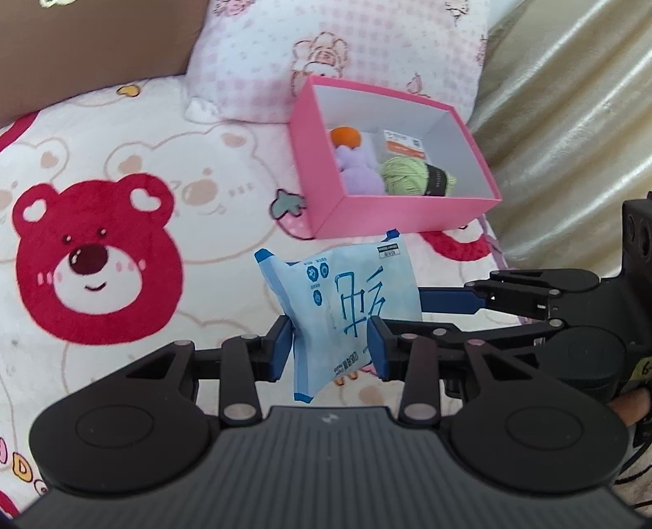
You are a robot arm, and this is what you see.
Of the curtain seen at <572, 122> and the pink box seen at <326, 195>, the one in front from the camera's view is the pink box.
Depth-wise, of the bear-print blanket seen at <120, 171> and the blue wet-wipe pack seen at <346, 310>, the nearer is the blue wet-wipe pack.
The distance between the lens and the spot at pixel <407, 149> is 48 cm.
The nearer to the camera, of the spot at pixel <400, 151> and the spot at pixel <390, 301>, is the spot at pixel <390, 301>.
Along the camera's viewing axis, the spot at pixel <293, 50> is 37 cm out.
